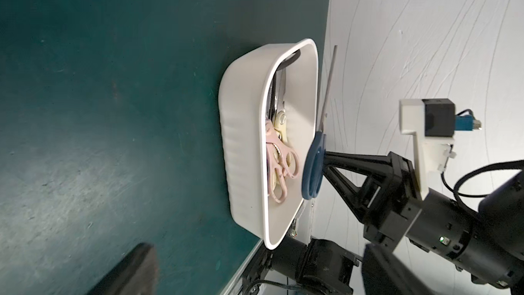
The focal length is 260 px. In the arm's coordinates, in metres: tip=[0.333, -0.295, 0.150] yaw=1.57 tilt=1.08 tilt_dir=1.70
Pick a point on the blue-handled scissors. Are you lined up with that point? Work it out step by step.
Blue-handled scissors: pixel (312, 169)
Going straight down, the gripper lands at: (60, 161)
Error right in the image ≈ 0.182 m
Error up in the image ≈ -0.075 m
Image right, in the arm's axes = (cos(yaw), sin(yaw)) = (cos(1.57), sin(1.57)) = (0.001, 1.000)
Image up, in the arm's axes = (-sin(yaw), cos(yaw)) = (-1.000, 0.001)
Move = error right × image right + error up × image up = 0.182 × (0.001, 1.000) + (-0.075) × (-1.000, 0.001) = (0.075, 0.182) m
Goal = tip + move = (0.333, -0.295) + (0.075, 0.182) = (0.408, -0.113) m
Length of the move = √(0.075² + 0.182²) = 0.197 m
Lined up (within 0.02 m)? 0.197 ≥ 0.02, so no
